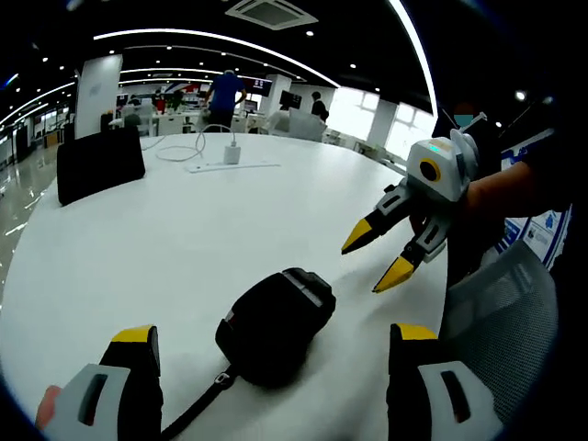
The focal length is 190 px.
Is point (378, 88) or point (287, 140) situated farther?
point (378, 88)

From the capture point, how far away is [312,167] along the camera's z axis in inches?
26.90

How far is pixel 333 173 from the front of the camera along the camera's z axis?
27.41 inches

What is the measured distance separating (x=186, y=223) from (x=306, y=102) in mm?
7122

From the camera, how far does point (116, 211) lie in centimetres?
24.2

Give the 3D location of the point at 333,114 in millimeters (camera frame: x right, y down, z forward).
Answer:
(1613, -3725, 5247)

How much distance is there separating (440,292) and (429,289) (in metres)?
0.035

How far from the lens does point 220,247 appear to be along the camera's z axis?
0.802 feet

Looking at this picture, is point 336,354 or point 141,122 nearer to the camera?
point 336,354

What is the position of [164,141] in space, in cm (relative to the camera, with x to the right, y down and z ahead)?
(-50.0, -38.7, 65.8)

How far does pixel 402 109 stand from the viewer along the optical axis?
3782mm

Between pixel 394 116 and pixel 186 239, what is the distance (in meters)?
5.797

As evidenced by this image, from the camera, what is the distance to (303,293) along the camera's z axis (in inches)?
4.26

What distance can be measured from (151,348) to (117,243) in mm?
211

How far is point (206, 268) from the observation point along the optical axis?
0.210 meters

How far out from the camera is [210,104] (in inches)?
98.22

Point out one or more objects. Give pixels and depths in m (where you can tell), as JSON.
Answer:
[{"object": "dark strap", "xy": [198, 408]}, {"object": "tape", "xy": [276, 324], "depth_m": 0.101}]

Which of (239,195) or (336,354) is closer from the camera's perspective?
(336,354)
